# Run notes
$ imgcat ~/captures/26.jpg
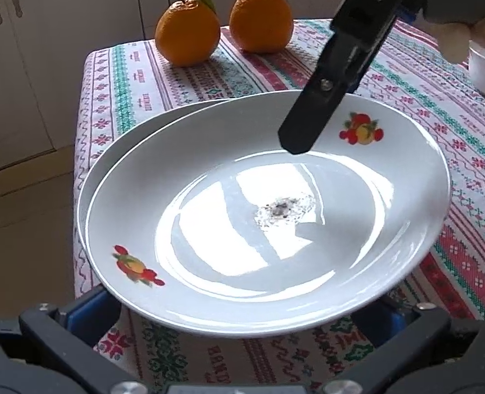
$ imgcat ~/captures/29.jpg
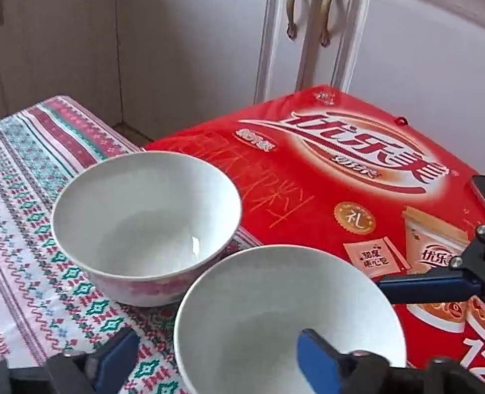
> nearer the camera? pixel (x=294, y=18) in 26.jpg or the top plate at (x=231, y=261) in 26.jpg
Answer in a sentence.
Between pixel (x=294, y=18) in 26.jpg and the top plate at (x=231, y=261) in 26.jpg, the one that comes first in depth is the top plate at (x=231, y=261) in 26.jpg.
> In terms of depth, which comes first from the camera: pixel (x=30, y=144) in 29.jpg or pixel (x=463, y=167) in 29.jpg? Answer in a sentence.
Between pixel (x=30, y=144) in 29.jpg and pixel (x=463, y=167) in 29.jpg, the one more in the foreground is pixel (x=30, y=144) in 29.jpg.
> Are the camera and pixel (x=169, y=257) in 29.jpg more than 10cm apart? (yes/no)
Yes
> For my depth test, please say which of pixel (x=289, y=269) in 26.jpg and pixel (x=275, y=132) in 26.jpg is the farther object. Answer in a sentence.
Of the pair pixel (x=289, y=269) in 26.jpg and pixel (x=275, y=132) in 26.jpg, the one farther out is pixel (x=275, y=132) in 26.jpg.
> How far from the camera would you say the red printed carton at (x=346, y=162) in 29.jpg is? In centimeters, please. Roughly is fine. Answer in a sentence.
The estimated depth of the red printed carton at (x=346, y=162) in 29.jpg from the camera is 38cm.
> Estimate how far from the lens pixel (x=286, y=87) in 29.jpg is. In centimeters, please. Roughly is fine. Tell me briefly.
The distance between the lens and pixel (x=286, y=87) in 29.jpg is 70cm.
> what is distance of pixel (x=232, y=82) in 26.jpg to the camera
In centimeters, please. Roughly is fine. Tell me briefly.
Pixel (x=232, y=82) in 26.jpg appears at a camera distance of 38cm.
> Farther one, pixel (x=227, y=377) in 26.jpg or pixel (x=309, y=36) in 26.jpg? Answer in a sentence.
Comparing how far pixel (x=227, y=377) in 26.jpg and pixel (x=309, y=36) in 26.jpg are from the camera, the farther is pixel (x=309, y=36) in 26.jpg.
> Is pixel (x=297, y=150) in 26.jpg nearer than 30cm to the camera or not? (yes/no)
Yes
